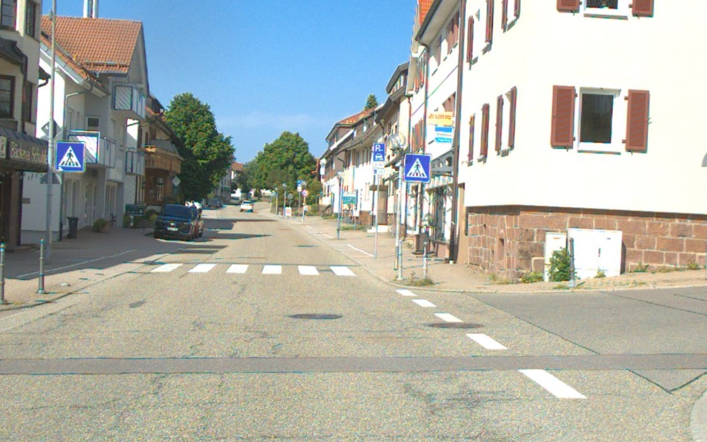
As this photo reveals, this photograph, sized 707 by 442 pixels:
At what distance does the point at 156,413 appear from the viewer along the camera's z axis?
7696 mm

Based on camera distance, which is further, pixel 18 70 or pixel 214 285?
pixel 18 70

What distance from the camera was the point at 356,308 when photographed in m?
16.6

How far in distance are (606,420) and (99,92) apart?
43.1 metres

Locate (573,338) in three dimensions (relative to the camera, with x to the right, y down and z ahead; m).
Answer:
(2.71, 1.38, 12.57)

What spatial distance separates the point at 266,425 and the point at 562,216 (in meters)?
16.2

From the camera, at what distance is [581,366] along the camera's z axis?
33.7ft

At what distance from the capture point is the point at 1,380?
30.2 ft

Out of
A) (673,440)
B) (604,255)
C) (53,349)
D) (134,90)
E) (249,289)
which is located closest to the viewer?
(673,440)

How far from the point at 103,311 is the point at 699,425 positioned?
10984mm

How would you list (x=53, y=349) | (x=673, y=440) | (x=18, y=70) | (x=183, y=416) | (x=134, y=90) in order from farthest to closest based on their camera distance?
(x=134, y=90) > (x=18, y=70) > (x=53, y=349) > (x=183, y=416) > (x=673, y=440)

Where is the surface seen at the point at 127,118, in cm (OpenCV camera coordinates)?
(-1217, -528, 5505)

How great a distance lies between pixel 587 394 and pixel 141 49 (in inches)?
1905

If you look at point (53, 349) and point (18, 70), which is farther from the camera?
point (18, 70)

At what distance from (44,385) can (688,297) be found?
11910mm

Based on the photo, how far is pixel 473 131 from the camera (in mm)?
29516

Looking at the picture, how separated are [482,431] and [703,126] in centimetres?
1716

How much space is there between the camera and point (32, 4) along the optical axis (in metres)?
36.2

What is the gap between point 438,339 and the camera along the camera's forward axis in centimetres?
1239

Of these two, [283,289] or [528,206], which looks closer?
[283,289]

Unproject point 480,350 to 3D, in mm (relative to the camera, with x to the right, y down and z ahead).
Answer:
(1426, 1382, 11466)

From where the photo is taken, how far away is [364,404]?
8.24 m

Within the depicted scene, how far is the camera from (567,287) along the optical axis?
66.4 feet
